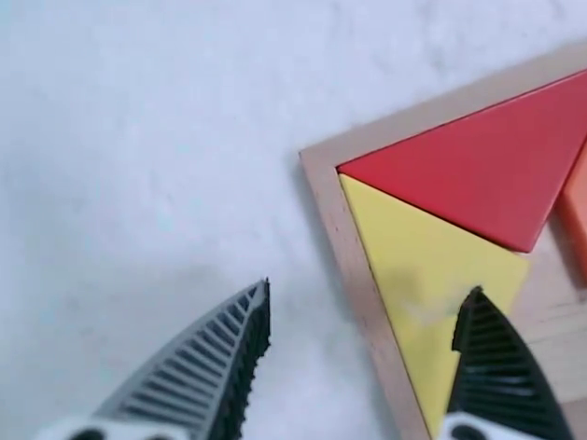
Input: Depth of the tray at column 324, row 196 from the viewer (inches)? Reply in plain English.
Output: 5.6 in or so.
Input: What's the depth of the red triangle at column 481, row 174 in this frame (inches)? Reply in plain English.
Output: I'd estimate 5.3 in.
Input: Please estimate how far the tray at column 324, row 196 lies from the spot at column 393, row 399. Give it in inches. Reply in plain English.
Output: Around 2.8 in.
Input: Find the depth of the spot at column 341, row 165. Give it in inches. Reply in plain English.
Output: 5.6 in from the camera.
Input: Please give distance of the red triangle at column 481, row 174 from the spot at column 341, row 165. Give it in inches. Reply in plain English.
Output: Straight line: 1.8 in.
